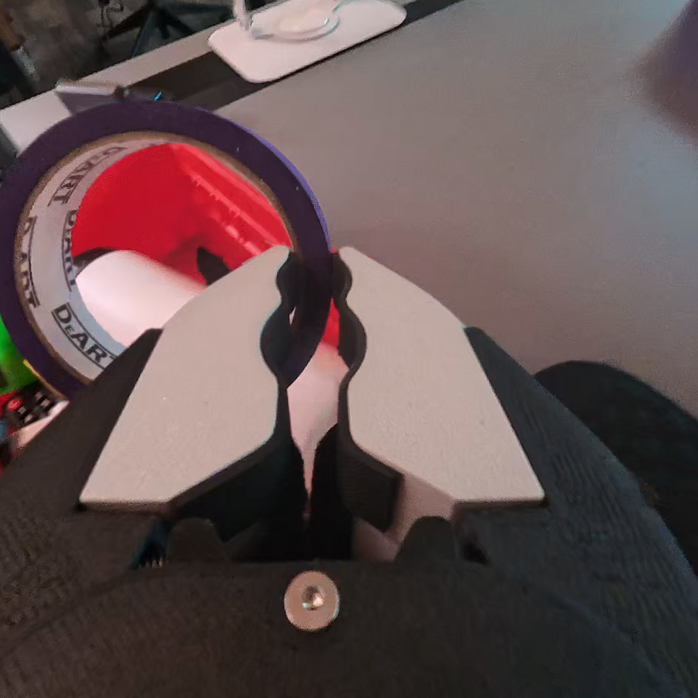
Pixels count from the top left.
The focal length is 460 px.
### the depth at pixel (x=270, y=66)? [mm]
499 mm

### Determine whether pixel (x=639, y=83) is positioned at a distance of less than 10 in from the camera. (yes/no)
no

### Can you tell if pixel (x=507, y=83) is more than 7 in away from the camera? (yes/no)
yes

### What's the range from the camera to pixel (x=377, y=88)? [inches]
18.3 in

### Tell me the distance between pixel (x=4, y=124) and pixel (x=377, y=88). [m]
0.447 m

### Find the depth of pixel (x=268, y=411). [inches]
3.1 in

